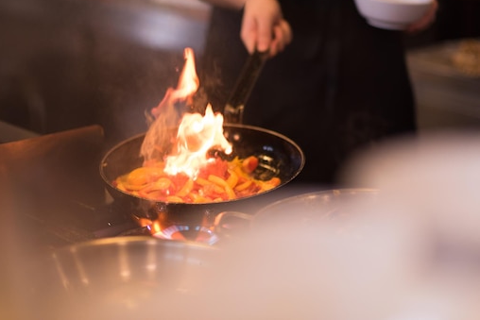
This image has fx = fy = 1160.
[request] For my depth test, please say which of the black apron and the frying pan seen at (242, 144) is the farther object. Return JSON.
[reply] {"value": "black apron"}
[request] I want to know how far the frying pan seen at (242, 144) is from the white bowl seen at (390, 4). Answer in metres. A rough figure will do. Return JSON.
[reply] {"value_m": 0.4}
[request] Depth to the white bowl, please. Answer in metres. A rough figure will do. Return JSON.
[reply] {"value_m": 1.9}
